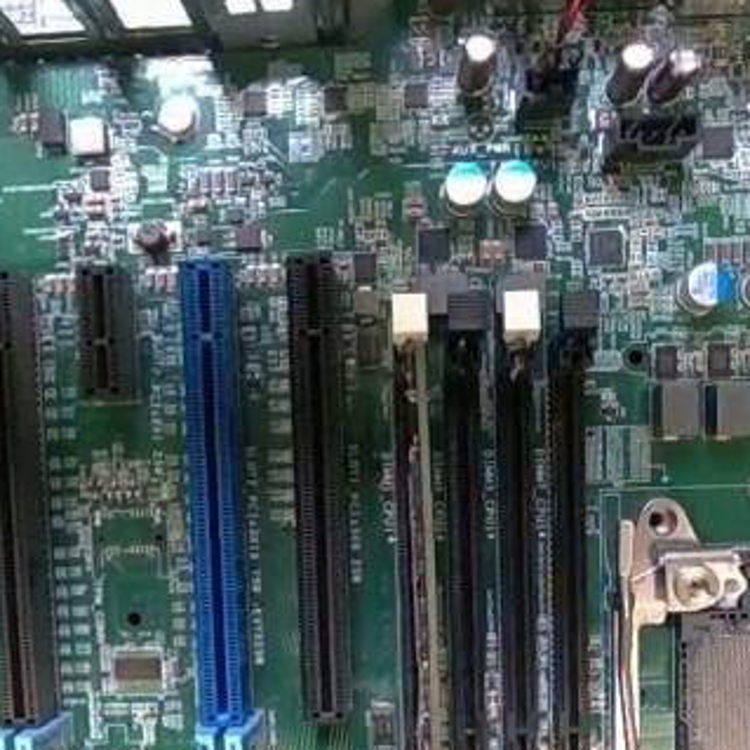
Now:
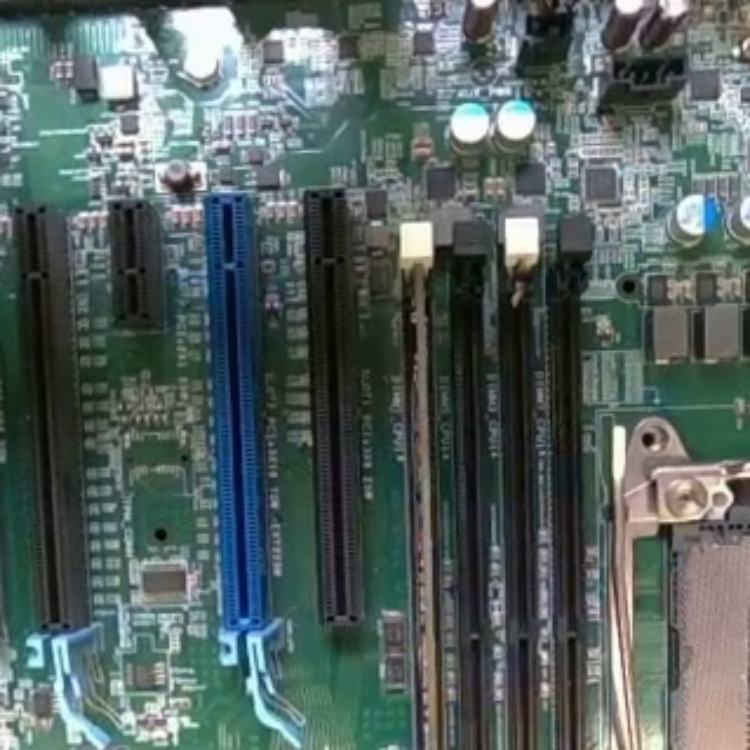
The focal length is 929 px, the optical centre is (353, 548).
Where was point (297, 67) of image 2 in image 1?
[280, 120]
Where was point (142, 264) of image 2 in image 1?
[112, 334]
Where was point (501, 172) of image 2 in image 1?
[499, 235]
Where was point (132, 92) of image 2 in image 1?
[103, 146]
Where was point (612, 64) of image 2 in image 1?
[618, 121]
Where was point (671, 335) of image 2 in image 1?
[681, 410]
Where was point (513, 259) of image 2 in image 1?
[513, 335]
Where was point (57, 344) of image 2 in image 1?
[21, 418]
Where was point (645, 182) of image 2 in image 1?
[653, 246]
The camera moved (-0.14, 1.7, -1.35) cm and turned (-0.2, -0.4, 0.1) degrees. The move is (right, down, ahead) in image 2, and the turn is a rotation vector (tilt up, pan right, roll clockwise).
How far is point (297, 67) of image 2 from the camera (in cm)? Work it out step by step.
Same point in image 1: (280, 120)
Lens distortion: small
Corrected for the turn = (280, 120) rotated by (0.2, 0.4, -0.1) degrees = (286, 116)
Shift in y = 116 - 67 = 49 px
Pixels from centre = 116 - 548 = -432 px
Depth = (focal length · move down - pixels from centre · move ahead) / shift = (929 · 1.7 - (-432) · (-1.35)) / 49 = (1579.3 - 583.2) / 49 = 996.1 / 49 = 20.3 cm
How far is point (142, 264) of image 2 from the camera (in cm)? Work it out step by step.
Same point in image 1: (112, 334)
Lens distortion: small
Corrected for the turn = (112, 334) rotated by (0.2, 0.4, -0.1) degrees = (118, 331)
Shift in y = 331 - 264 = 67 px
Pixels from centre = 331 - 548 = -217 px
Depth = (focal length · move down - pixels from centre · move ahead) / shift = (929 · 1.7 - (-217) · (-1.35)) / 67 = (1579.3 - 292.95) / 67 = 1286.35 / 67 = 19.2 cm
